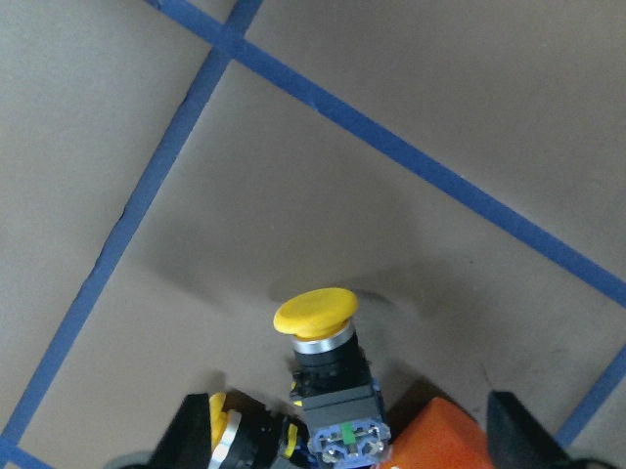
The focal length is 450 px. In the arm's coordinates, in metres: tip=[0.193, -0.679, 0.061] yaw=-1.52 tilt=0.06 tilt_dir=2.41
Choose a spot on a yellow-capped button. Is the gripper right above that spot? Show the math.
Yellow-capped button: pixel (316, 315)
Going straight down, the gripper lands at: (348, 354)
Offset right in the picture ≈ -0.013 m
Offset up in the picture ≈ 0.019 m
Picture right, in the arm's axes = (cos(yaw), sin(yaw)) = (cos(-1.52), sin(-1.52)) = (0.051, -0.999)
Picture up, in the arm's axes = (-sin(yaw), cos(yaw)) = (0.999, 0.051)
Move = offset right · picture right + offset up · picture up = -0.013 · (0.051, -0.999) + 0.019 · (0.999, 0.051) = (0.018, 0.014) m
Goal = tip + move = (0.193, -0.679) + (0.018, 0.014) = (0.211, -0.665) m
Length of the move = √(0.018² + 0.014²) = 0.023 m
Lined up (within 0.02 m)? 0.023 ≥ 0.02, so no
